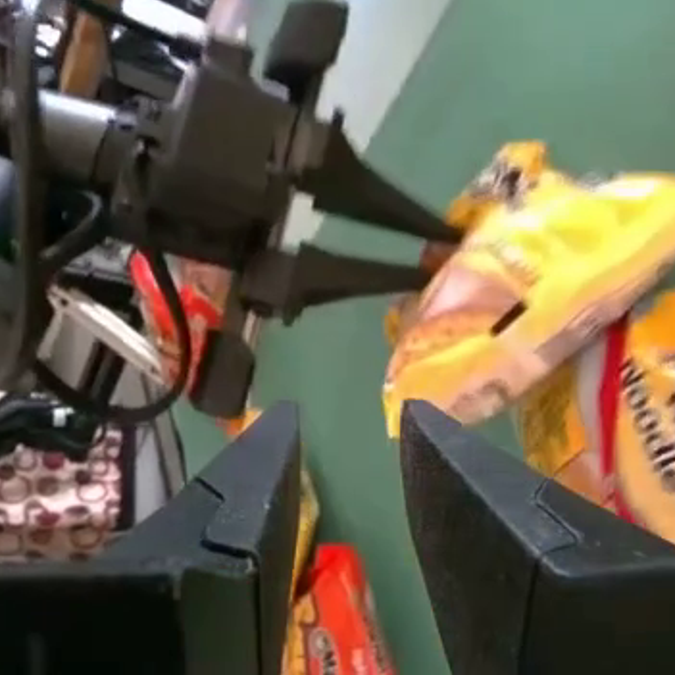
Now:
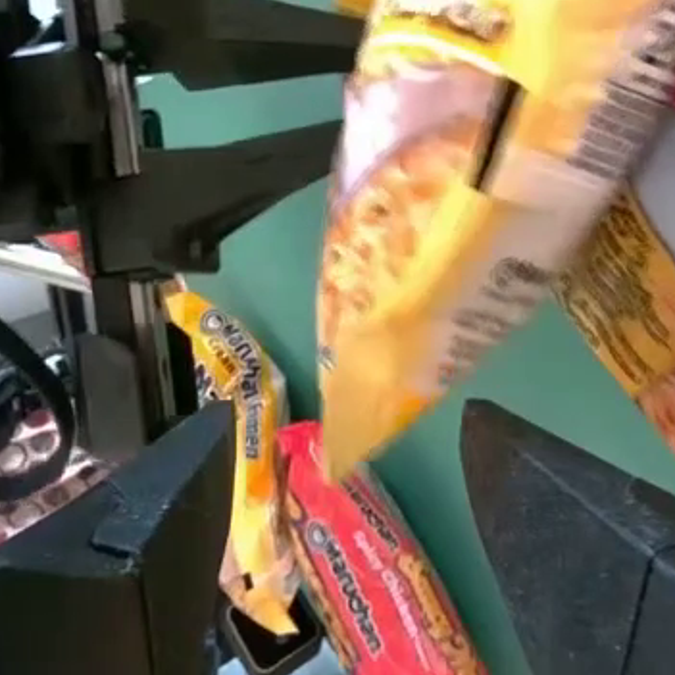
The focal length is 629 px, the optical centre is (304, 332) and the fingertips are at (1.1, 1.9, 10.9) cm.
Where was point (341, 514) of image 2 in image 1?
[348, 631]
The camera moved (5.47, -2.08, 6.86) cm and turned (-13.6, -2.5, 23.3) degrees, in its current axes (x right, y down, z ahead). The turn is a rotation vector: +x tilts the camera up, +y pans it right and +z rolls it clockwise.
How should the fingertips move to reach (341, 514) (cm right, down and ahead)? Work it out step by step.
Same point in image 1: (348, 631)
Lens distortion: small
Without the rotation = (348, 631) rotated by (13.6, 2.5, -23.3) degrees = (450, 426)
Shift in x = 450 - 341 = 109 px
Pixels from centre = 450 - 304 = 146 px
Depth = (focal length × move right - pixels from centre × move ahead) / shift = (629 × 5.47 - 146 × 6.86) / 109 = (3440.63 - 1001.56) / 109 = 2439.07 / 109 = 22.4 cm
Right of the camera = (x - centre x) × depth / focal length = (341 - 304) × 22.4 / 629 = 1.3 cm
Down from the camera = (y - centre y) × depth / focal length = (514 - 332) × 22.4 / 629 = 6.5 cm
Offset = (right, down, depth) - fingertips = (1.3, 6.5, 22.4) - (1.1, 1.9, 10.9) = (0.2, 4.6, 11.5) cm
If I closed now, would that point be between the fingertips? no
